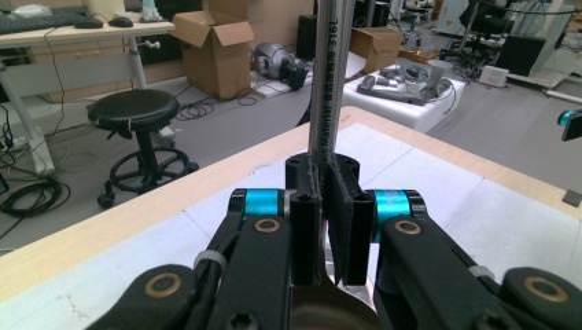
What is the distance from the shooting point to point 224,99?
2.26 meters

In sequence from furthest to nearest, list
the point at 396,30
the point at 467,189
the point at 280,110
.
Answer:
1. the point at 396,30
2. the point at 280,110
3. the point at 467,189

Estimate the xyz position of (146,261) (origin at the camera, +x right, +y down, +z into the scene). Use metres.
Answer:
(-0.160, 0.107, 0.327)

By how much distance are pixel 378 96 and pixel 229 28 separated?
108.3 cm

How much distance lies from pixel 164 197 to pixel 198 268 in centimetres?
40.2

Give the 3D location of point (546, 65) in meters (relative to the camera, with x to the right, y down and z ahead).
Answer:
(2.654, -1.034, 3.069)

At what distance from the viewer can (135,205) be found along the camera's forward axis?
0.41 meters

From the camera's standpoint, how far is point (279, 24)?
288.2 cm

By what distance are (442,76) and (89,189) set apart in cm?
216.2

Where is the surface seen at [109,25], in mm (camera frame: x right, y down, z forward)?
(-796, -609, 1291)

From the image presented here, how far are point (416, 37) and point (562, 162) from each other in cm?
274.6

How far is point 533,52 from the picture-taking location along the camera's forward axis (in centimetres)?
271.2

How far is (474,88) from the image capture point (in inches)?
107.23

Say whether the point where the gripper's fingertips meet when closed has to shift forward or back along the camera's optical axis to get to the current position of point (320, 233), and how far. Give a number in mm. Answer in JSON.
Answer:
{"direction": "back", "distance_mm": 29}

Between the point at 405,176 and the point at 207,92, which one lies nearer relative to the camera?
the point at 405,176

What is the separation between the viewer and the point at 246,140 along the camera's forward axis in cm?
177.5

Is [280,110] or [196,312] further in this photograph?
[280,110]

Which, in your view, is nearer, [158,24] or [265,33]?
[158,24]

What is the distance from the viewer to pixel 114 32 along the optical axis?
4.045 feet

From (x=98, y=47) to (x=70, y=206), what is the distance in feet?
3.06

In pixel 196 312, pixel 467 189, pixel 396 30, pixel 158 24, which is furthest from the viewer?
pixel 396 30

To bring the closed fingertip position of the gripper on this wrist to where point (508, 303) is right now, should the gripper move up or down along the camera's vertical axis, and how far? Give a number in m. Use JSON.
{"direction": "down", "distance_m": 0.017}

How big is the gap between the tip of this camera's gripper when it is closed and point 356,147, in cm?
45.2

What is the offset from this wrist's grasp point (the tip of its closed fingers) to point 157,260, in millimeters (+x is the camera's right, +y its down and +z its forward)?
(-158, 98, 216)

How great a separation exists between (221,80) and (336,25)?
2221 mm

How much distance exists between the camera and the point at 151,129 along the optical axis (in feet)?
3.56

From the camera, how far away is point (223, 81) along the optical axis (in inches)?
85.75
